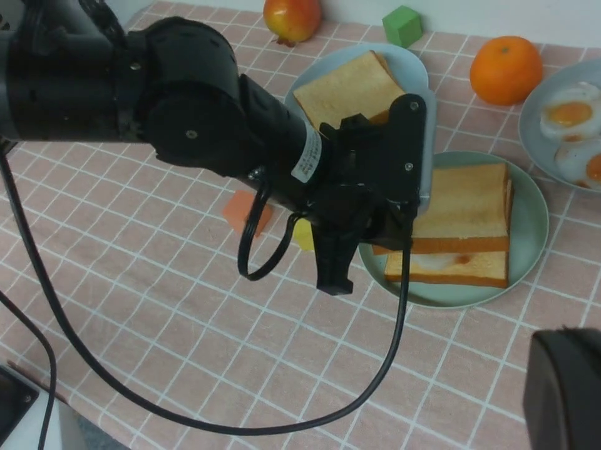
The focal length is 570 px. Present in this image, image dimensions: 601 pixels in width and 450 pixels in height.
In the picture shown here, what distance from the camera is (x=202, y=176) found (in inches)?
29.50

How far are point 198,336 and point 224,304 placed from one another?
42 millimetres

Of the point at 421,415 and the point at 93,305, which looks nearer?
the point at 421,415

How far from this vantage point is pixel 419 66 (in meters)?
0.702

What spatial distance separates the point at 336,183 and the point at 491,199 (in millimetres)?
204

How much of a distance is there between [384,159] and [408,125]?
0.087ft

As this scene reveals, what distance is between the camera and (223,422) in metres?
0.540

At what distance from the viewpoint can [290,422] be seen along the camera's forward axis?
516 millimetres

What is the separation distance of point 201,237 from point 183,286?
0.216 feet

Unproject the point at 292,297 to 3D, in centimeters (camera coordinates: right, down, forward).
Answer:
(-0.9, 7.6, 59.3)

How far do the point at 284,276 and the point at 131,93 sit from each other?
0.335m

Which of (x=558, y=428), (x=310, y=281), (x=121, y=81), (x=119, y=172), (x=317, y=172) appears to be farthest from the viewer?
(x=119, y=172)

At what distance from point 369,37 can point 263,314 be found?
0.430 meters

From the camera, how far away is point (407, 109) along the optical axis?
1.217 ft

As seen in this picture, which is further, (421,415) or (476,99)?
(476,99)

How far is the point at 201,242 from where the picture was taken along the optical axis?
683mm

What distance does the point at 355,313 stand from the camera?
0.556 m

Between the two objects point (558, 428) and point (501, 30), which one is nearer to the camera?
point (558, 428)

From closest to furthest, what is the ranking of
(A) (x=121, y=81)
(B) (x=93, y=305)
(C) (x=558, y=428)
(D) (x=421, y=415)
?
(C) (x=558, y=428), (A) (x=121, y=81), (D) (x=421, y=415), (B) (x=93, y=305)

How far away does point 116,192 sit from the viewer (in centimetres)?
78.7

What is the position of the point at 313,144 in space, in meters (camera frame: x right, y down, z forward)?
(0.009, -0.053, 0.375)

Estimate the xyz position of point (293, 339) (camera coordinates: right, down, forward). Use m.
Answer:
(-0.007, 0.114, 0.563)

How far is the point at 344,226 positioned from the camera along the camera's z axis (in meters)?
0.403
